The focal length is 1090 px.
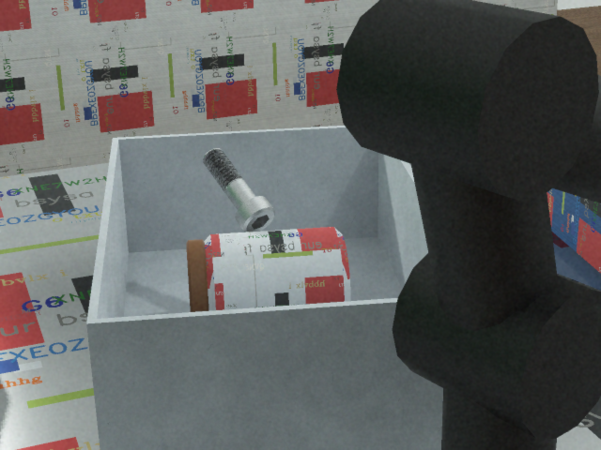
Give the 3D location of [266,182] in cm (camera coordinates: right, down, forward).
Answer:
(-3.3, -4.1, 105.6)

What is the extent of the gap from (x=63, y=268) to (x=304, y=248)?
0.961 ft

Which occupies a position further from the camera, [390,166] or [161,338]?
[390,166]

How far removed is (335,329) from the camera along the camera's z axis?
0.701m

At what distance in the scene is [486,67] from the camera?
1.414 ft

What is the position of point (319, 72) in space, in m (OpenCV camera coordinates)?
(0.028, -0.224, 1.599)

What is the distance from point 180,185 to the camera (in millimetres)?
1047

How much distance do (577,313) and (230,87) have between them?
109.2 centimetres

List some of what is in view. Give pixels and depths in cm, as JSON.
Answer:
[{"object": "jar", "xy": [268, 269], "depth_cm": 85.4}]

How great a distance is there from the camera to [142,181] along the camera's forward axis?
3.416 ft

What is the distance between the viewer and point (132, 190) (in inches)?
41.09

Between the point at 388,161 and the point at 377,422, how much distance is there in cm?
34.0

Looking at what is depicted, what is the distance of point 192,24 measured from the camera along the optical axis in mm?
1506

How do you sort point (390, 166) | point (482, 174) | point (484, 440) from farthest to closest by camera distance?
point (390, 166) → point (484, 440) → point (482, 174)

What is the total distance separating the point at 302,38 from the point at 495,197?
1.123m

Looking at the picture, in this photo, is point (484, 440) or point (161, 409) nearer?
point (484, 440)

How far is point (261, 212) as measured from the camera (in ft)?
2.915

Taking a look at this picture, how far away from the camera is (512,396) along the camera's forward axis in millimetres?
511
